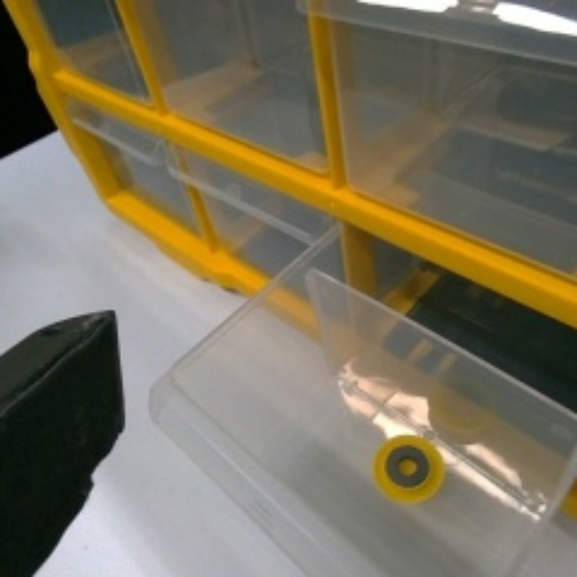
<question>Which side edge of the image, right or left, would the yellow disc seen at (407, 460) reach first if pushed sideways along the shortest route out?
(A) left (B) right</question>
<answer>(B)</answer>
<question>Which way should the gripper drift, right or left, to bump into the yellow disc?
(A) left (B) right</question>
<answer>(B)</answer>
